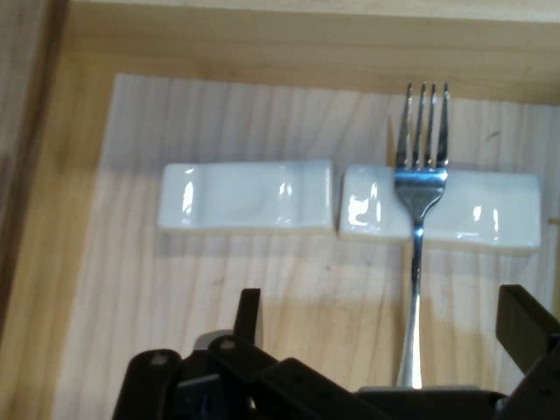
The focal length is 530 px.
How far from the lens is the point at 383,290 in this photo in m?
0.305

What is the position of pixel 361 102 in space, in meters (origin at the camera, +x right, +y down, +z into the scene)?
(0.050, -0.065, 0.325)

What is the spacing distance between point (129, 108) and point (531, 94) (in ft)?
0.809

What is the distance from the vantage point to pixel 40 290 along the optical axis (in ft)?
1.124

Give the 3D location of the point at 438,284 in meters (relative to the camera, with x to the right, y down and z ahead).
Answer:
(0.089, 0.043, 0.301)

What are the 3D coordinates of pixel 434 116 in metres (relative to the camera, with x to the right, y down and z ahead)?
(0.089, -0.053, 0.306)

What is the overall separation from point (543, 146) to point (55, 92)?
0.265m

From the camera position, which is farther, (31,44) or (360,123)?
(360,123)

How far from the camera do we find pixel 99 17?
28.0 cm

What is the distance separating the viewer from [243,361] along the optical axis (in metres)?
0.119

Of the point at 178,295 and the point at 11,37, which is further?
the point at 178,295

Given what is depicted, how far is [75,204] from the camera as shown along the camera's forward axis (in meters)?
0.349

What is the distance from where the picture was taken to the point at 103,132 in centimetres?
35.4

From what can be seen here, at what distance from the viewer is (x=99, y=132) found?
0.354 m

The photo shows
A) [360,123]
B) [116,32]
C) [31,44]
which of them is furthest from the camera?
[360,123]

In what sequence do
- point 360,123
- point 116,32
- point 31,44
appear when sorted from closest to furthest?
point 31,44
point 116,32
point 360,123

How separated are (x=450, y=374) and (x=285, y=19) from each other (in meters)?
0.206

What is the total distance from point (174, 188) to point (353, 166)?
0.108 meters

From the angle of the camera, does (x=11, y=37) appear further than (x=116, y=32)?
No

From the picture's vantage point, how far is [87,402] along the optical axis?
32.7cm

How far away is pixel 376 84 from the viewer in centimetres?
31.2

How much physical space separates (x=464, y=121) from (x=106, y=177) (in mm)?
227

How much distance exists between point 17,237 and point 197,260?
0.363ft
